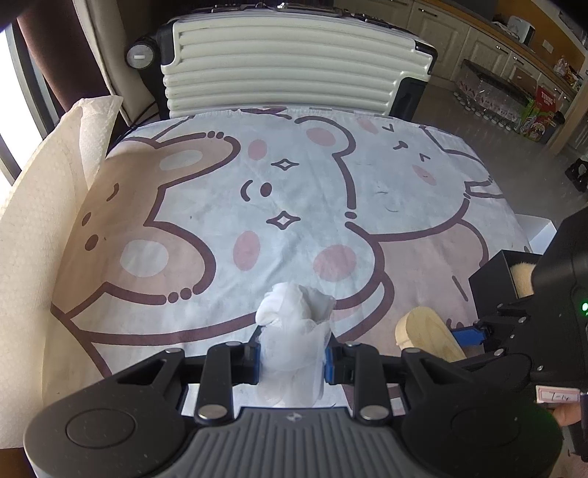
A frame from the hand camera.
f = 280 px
distant one of pixel (341, 391), pixel (340, 254) = pixel (340, 254)
camera distance difference pixel (402, 275) vs pixel (164, 378) = 8.5 inches
pixel (431, 205) z-depth = 13.8 inches
closer to camera (pixel (284, 207) vs pixel (352, 151)) = pixel (284, 207)
straight-line distance pixel (402, 275) to pixel (164, 378) = 10.6 inches
